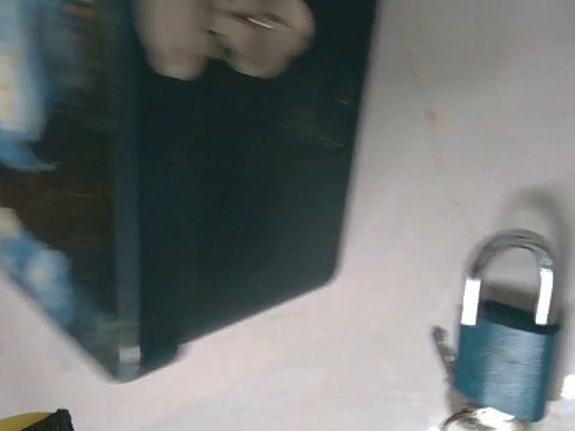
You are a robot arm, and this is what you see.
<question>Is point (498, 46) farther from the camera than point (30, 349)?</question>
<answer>no</answer>
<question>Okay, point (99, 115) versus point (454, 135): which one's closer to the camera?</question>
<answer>point (99, 115)</answer>
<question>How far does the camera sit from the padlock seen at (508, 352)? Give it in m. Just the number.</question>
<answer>0.127</answer>
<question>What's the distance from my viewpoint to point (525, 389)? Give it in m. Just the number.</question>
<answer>0.126</answer>
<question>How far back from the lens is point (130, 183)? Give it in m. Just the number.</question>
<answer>0.113</answer>
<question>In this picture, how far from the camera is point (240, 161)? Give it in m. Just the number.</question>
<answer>0.128</answer>
